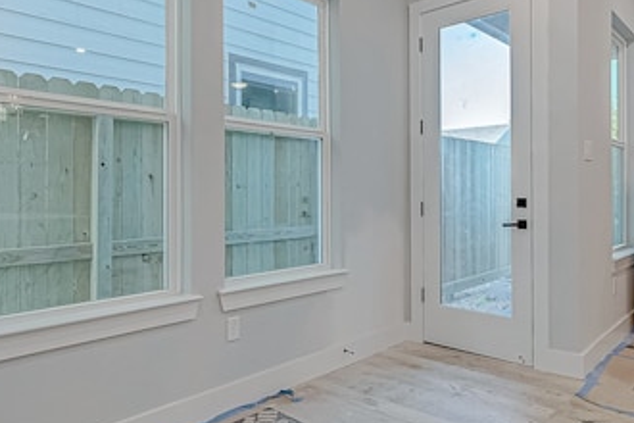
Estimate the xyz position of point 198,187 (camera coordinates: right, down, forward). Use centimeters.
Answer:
(-55, -12, 241)

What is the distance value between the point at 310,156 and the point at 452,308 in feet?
4.65

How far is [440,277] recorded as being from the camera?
350cm

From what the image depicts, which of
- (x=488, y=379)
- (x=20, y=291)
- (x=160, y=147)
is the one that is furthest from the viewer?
(x=488, y=379)

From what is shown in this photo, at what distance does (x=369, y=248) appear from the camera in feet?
11.0

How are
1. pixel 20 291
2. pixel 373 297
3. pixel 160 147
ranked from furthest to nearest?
pixel 373 297 > pixel 160 147 > pixel 20 291

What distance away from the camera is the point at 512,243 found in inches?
123

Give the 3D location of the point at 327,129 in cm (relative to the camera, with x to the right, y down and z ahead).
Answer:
(7, -51, 313)

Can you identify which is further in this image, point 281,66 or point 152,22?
point 281,66

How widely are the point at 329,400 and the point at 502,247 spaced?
1.44 meters

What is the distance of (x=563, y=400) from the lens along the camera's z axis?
2572 mm

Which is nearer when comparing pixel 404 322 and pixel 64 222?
pixel 64 222

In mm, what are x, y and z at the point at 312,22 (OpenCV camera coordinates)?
(-23, -1176, 3080)

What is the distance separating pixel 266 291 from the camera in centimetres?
271

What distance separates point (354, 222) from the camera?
3246mm

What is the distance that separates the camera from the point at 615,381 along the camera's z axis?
280cm

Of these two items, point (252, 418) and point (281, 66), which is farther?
point (281, 66)

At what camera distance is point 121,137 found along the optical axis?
227 centimetres

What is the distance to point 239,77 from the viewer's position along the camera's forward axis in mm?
2711

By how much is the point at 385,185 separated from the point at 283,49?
3.75 feet

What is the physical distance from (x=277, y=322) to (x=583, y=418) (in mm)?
1556

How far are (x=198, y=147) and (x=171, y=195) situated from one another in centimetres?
26

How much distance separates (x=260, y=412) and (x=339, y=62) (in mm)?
2014
